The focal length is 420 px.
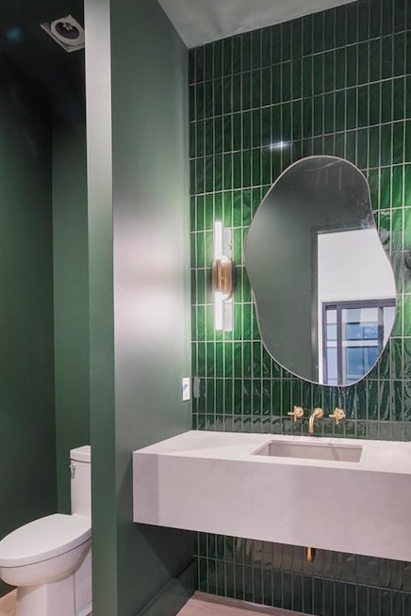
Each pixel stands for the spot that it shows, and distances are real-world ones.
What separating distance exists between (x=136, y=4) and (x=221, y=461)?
1.89m

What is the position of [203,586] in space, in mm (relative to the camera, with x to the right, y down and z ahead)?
(-16, 1464, 2025)

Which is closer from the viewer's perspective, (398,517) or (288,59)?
(398,517)

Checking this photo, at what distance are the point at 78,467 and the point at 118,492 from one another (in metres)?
0.67

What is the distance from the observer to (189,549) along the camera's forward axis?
204cm

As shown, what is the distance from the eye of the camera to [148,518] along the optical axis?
5.28 ft

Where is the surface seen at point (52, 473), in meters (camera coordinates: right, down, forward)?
(-0.92, 1.00, 2.48)

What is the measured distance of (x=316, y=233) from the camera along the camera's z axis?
6.58 feet

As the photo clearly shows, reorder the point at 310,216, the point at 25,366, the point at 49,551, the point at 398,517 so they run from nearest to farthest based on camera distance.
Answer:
1. the point at 398,517
2. the point at 49,551
3. the point at 310,216
4. the point at 25,366

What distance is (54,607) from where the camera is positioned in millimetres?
1698

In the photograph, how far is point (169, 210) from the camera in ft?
6.86

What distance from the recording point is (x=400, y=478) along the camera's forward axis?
49.3 inches

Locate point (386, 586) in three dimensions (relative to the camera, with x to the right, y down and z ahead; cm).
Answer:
(81, 124, 165)

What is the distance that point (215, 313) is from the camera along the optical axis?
7.07ft

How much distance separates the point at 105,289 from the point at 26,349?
104cm

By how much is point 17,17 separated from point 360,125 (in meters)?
1.62

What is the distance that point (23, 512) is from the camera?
2.25 meters

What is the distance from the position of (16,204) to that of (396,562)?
103 inches

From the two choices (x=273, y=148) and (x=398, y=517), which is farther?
(x=273, y=148)

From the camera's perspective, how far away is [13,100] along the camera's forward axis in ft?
8.16

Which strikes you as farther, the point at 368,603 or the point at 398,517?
the point at 368,603

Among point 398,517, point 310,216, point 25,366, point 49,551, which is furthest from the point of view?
point 25,366

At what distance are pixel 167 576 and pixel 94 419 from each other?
88 cm
